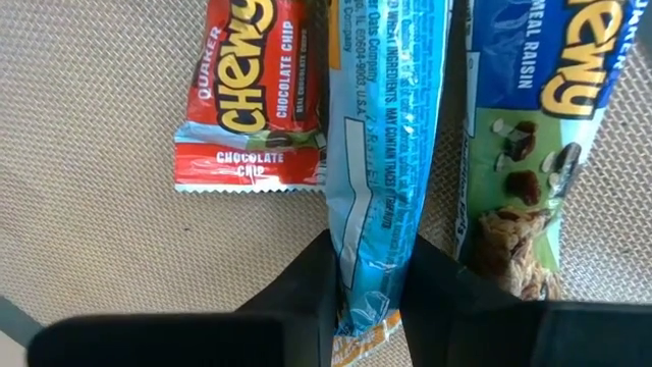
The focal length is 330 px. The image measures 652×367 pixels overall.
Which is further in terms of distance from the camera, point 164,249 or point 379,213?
point 164,249

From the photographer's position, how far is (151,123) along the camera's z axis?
0.11m

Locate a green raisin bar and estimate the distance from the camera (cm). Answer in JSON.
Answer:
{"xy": [520, 153], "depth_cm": 7.2}

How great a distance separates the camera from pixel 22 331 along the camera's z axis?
0.17 metres

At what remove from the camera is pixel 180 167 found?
8.8cm

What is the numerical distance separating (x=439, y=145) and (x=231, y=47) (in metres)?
0.06

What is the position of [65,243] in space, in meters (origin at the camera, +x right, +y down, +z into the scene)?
(-0.114, 0.025, 0.141)

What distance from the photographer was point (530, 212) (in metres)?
0.08

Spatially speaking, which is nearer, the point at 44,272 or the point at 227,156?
the point at 227,156

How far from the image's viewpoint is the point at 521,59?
0.07 metres

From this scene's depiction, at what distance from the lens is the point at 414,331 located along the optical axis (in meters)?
0.08

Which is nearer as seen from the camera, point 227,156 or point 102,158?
point 227,156

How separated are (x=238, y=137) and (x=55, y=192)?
98 millimetres

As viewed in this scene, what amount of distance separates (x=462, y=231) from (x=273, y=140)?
0.187ft

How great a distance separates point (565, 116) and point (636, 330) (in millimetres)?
45

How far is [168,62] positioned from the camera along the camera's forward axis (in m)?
0.10

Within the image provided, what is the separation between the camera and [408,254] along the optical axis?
7.9cm

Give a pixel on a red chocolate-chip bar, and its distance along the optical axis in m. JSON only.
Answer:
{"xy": [250, 102], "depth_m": 0.080}

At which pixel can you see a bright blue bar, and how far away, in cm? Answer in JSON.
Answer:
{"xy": [379, 153], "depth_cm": 6.6}

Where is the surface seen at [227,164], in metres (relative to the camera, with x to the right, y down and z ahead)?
(-0.028, -0.006, 0.090)
